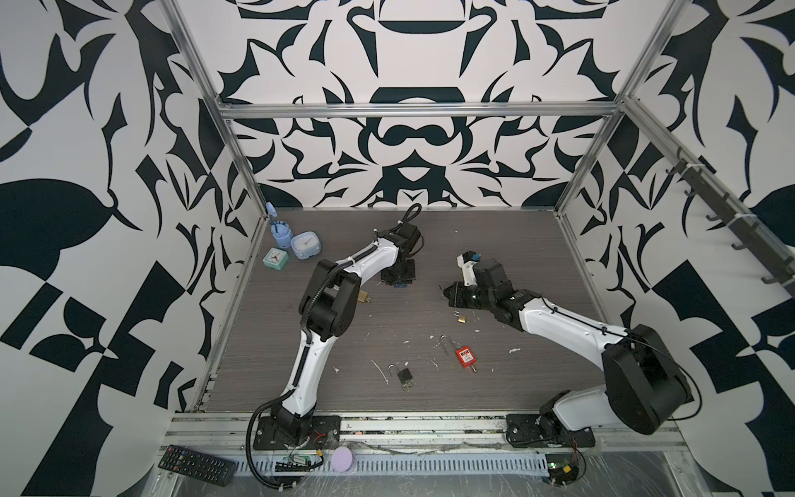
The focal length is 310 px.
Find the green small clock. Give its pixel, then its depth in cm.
(274, 258), 106.0 cm
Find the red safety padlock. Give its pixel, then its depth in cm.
(464, 354), 86.1 cm
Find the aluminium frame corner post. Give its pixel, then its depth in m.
(257, 194), 1.195 m
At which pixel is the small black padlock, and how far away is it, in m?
(405, 376), 0.840 m
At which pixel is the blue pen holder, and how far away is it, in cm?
(282, 233), 106.5 cm
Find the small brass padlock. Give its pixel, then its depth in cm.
(461, 318), 94.0 cm
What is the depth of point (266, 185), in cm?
121.1
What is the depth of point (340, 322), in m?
0.589
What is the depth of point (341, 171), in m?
1.150
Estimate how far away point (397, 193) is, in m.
1.235
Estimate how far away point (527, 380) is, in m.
0.837
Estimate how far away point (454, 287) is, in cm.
78.9
